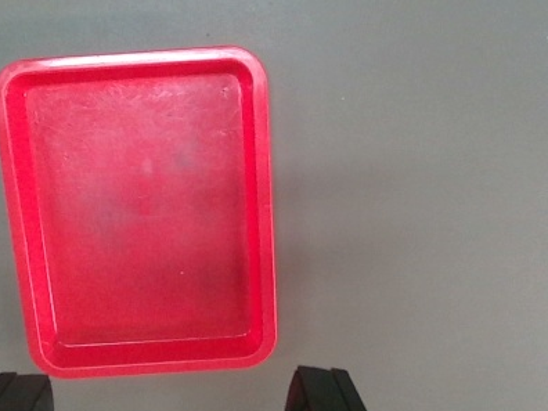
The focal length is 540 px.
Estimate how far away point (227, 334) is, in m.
0.59
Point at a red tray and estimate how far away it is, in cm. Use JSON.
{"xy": [136, 154], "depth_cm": 55.1}
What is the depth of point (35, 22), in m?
0.53
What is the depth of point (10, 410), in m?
0.18
